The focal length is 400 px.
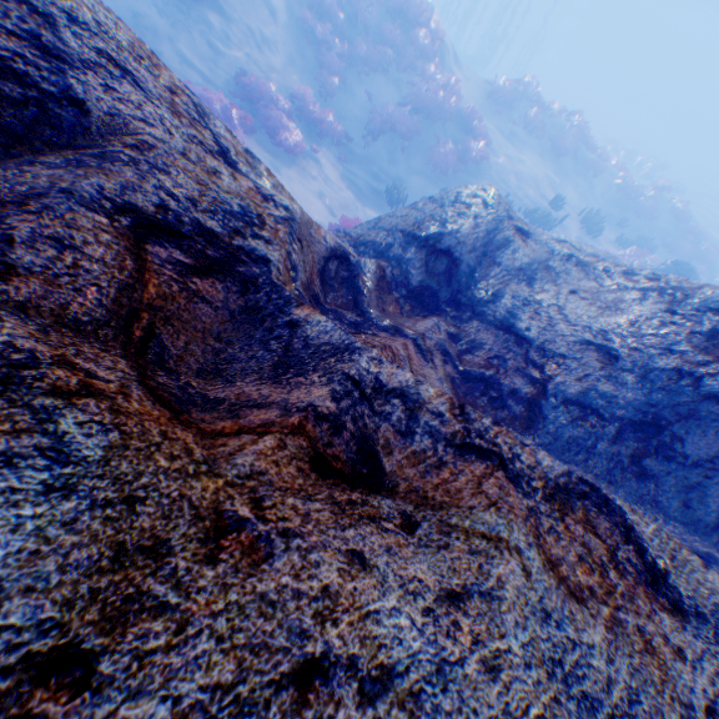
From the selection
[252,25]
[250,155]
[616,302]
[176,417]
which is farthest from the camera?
[252,25]

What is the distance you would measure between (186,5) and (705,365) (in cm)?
1624

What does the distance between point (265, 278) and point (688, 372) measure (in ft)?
14.8

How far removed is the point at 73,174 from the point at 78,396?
3.93 ft

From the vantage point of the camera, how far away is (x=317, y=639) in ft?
3.46

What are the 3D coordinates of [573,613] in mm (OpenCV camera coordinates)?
(850, 1008, 1583)

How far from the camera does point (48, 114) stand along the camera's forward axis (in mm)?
1862

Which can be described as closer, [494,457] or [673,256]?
[494,457]

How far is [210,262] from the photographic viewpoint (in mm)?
2150

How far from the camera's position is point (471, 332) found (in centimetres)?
524

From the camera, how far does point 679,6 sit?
57205 mm

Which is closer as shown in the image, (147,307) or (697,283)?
(147,307)

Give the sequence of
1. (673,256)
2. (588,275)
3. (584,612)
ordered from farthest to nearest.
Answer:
(673,256)
(588,275)
(584,612)

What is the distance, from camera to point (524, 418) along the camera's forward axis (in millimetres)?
4322

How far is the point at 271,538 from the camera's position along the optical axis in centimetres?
122

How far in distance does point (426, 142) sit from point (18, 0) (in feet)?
55.7

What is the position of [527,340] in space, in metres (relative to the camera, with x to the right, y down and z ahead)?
(2.11, -0.24, 5.02)

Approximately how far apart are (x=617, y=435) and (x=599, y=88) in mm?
104253

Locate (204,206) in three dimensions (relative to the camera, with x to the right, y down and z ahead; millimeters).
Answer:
(-872, -859, 2245)

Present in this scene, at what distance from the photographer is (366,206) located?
14704 mm

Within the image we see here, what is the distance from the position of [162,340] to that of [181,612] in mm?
1223

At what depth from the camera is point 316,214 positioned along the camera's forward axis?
1237 cm

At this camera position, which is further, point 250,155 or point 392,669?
point 250,155
